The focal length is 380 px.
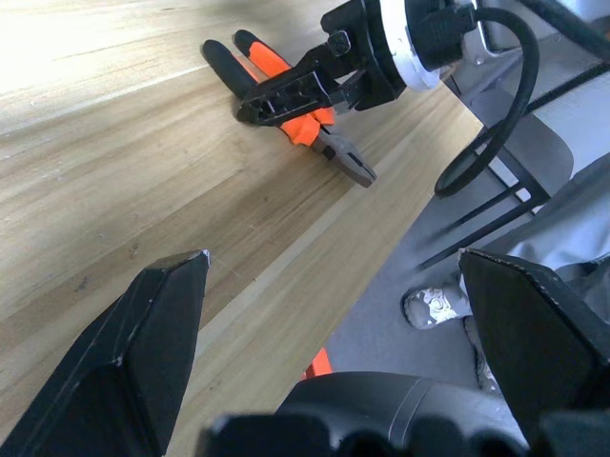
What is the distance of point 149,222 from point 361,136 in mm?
193

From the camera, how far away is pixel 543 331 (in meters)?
0.071

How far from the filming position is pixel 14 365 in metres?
0.148

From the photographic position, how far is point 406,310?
4.093 feet

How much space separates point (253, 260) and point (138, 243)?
0.063 metres

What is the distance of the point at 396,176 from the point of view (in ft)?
1.040

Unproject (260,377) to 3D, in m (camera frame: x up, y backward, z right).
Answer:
(-0.077, -0.194, -0.023)

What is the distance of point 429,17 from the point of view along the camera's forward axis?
183 mm

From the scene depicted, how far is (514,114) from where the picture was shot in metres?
0.180

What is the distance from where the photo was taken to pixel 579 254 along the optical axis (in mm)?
878

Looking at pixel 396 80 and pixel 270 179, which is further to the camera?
pixel 270 179

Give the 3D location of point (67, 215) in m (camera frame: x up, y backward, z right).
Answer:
(0.007, -0.180, -0.115)

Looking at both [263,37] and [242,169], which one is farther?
[263,37]

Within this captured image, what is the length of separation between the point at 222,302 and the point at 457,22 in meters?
0.183

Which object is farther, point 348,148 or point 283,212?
point 348,148

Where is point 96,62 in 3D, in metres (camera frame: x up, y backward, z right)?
(0.102, -0.224, -0.126)

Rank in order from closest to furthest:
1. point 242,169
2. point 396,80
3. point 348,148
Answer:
point 396,80
point 242,169
point 348,148

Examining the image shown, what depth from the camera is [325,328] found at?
0.225 meters

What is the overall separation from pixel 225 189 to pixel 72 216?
3.27 inches

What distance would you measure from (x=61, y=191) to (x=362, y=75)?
6.71 inches

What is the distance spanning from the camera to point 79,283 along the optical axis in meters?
0.170

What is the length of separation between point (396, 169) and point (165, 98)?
0.189m

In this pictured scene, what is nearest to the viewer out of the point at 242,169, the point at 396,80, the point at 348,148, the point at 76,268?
the point at 76,268
